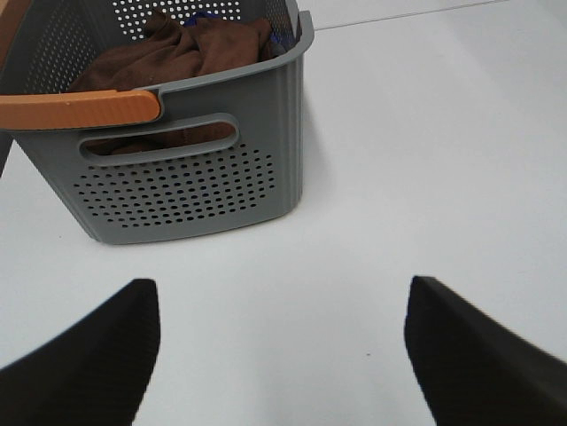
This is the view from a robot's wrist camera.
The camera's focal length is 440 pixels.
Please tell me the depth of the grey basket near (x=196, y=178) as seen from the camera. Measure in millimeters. 381 mm
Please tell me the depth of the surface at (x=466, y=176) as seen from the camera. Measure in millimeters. 485 mm
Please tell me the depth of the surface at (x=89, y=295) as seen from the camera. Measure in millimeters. 417 mm
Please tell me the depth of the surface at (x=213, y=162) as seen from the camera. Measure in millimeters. 371 mm
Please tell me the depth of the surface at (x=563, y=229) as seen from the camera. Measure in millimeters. 431 mm
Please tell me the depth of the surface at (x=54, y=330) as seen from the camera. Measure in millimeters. 396 mm
